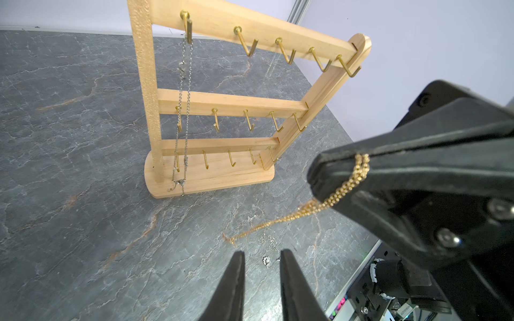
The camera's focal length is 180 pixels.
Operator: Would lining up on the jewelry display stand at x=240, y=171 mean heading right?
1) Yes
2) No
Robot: 2)
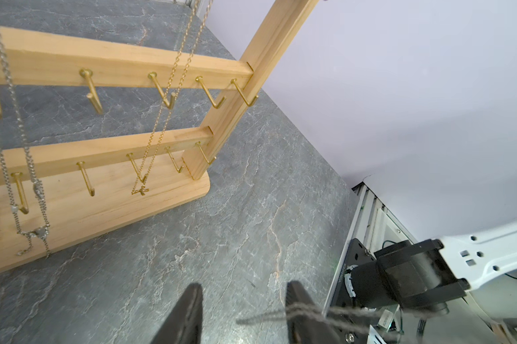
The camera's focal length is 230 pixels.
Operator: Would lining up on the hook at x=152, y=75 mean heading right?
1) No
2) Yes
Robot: 1)
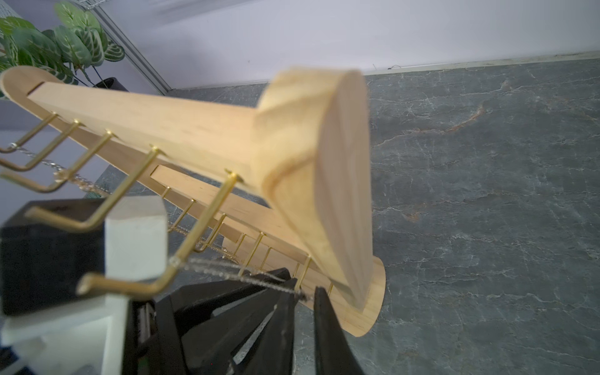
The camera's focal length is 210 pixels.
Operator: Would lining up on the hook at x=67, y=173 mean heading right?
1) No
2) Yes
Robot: 1)
